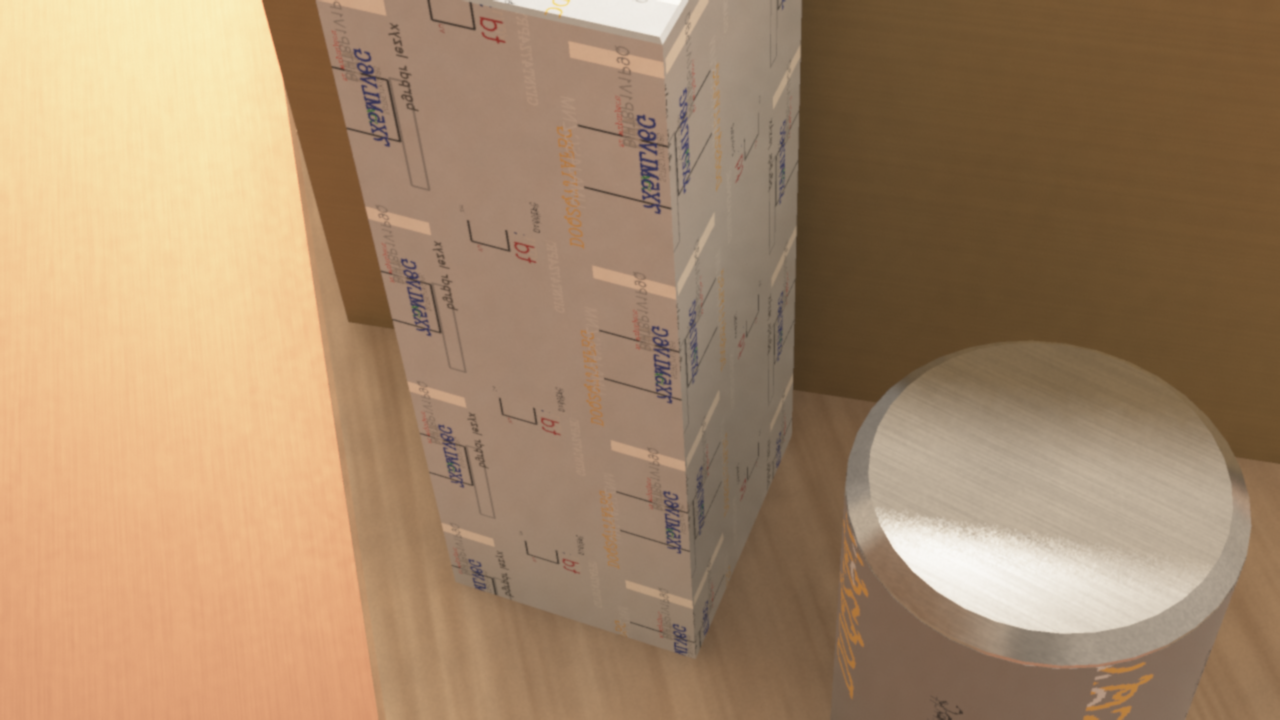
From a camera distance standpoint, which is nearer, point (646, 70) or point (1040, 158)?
point (646, 70)

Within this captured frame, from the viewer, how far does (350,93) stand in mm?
323

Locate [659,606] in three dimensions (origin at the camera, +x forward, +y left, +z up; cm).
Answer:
(41.9, -0.5, -5.8)

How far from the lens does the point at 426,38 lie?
30.4cm

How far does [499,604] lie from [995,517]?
16.2 centimetres

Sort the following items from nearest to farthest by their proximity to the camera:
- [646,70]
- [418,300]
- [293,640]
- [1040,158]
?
[646,70] → [418,300] → [1040,158] → [293,640]

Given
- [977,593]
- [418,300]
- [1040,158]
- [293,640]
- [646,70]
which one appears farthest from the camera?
[293,640]

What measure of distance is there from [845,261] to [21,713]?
2.774ft

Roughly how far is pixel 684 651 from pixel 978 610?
0.436 feet

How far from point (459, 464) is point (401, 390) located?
0.091 m

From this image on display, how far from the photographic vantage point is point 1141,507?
322mm

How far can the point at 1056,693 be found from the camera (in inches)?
12.36

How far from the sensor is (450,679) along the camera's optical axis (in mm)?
432

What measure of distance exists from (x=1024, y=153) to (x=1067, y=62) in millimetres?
28

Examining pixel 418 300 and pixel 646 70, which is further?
pixel 418 300

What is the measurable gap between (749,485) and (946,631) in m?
0.130

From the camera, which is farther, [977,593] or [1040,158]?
[1040,158]

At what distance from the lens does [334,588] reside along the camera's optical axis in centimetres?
116.7

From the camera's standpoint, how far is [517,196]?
0.327 m

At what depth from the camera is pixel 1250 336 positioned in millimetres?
428

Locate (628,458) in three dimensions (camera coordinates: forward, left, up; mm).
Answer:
(377, 2, -21)

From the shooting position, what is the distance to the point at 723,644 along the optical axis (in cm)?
43.5

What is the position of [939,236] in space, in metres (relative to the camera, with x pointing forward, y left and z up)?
(0.427, -0.072, 0.030)
